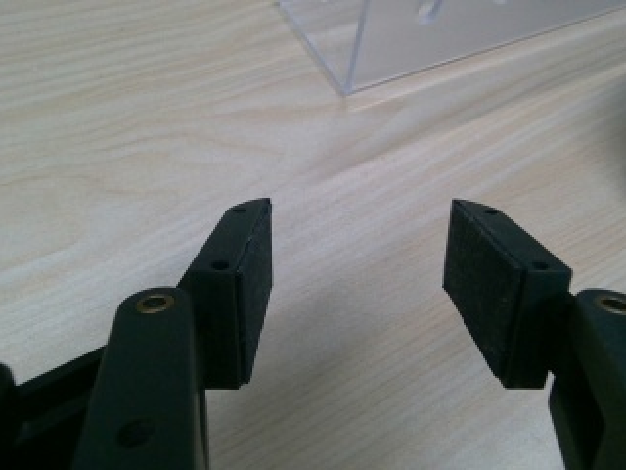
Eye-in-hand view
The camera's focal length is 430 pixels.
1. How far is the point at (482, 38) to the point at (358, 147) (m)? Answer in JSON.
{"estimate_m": 0.096}
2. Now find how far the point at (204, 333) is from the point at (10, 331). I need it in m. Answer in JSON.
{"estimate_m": 0.079}
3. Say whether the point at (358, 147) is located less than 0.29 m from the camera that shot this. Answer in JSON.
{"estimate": true}
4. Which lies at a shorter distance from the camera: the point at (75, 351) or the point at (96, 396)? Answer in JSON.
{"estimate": "point at (96, 396)"}
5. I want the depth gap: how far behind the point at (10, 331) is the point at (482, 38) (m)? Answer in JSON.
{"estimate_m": 0.079}
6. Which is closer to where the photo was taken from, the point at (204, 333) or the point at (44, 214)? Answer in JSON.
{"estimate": "point at (204, 333)"}
